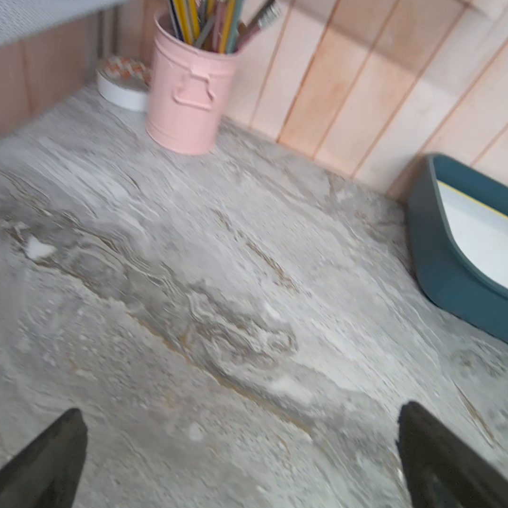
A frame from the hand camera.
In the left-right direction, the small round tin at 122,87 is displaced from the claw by 5.9in left.
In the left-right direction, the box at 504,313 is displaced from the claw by 10.4in right.
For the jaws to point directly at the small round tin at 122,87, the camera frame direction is up.
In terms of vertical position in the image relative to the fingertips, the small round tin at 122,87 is further up.
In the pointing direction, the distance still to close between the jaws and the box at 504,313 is 7.5in.
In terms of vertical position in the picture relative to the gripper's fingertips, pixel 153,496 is further down.
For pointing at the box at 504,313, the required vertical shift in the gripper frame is down.
